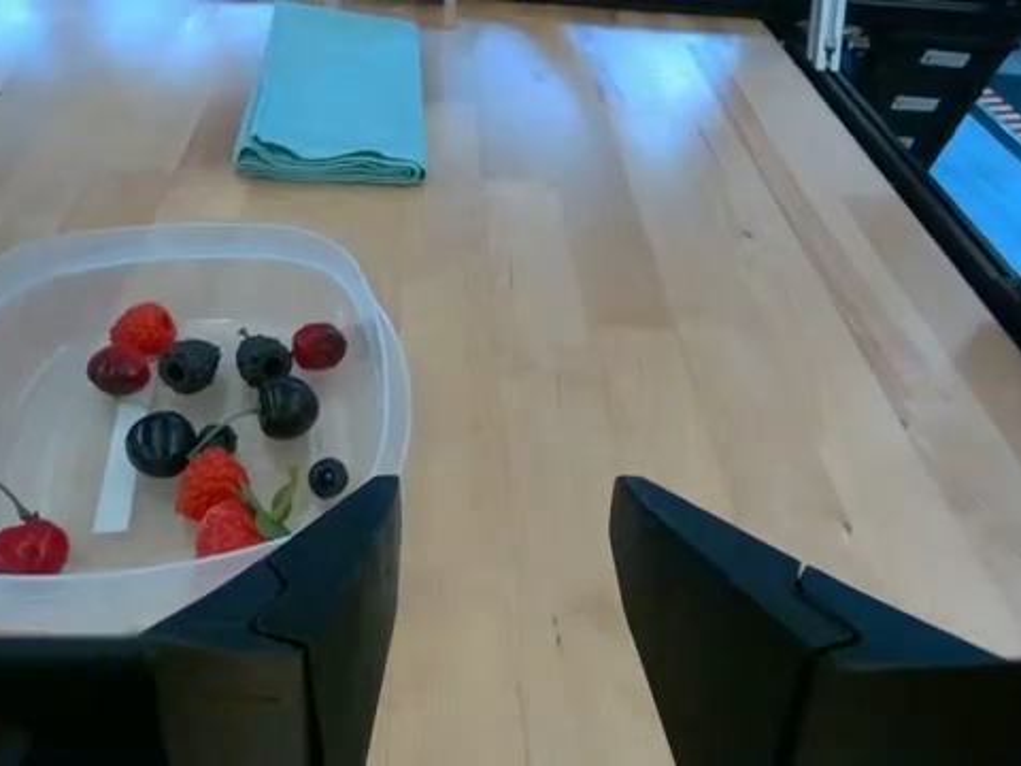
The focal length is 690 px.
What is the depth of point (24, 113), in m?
0.443
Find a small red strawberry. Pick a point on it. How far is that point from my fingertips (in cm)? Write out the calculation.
Where the fingertips would meet: pixel (497, 512), depth: about 11.0 cm
Small red strawberry: pixel (315, 343), depth: about 30.1 cm
Forward = object depth - fingertip depth = 30.1 - 11.0 = 19.1 cm
Right of the fingertips: about -6.1 cm
Down from the fingertips: about -4.0 cm
Total distance = sqrt(forward^2 + right^2 + down^2) = sqrt(19.1^2 + (-6.1)^2 + (-4.0)^2) = 20.4 cm
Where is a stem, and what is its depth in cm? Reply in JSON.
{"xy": [28, 513], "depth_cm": 24.6}
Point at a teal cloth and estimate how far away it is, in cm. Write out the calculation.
Location: (330, 128)
Opposite edges: (253, 92), (421, 96)
Size in the image = sqrt((421 - 253)^2 + (96 - 92)^2) = 168 px
Physical size: about 11.1 cm
Depth = focal length * physical size / size in the image = 690 * 11.1 / 168 = 45.6 cm
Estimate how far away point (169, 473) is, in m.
0.261
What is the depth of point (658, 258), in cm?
39.0
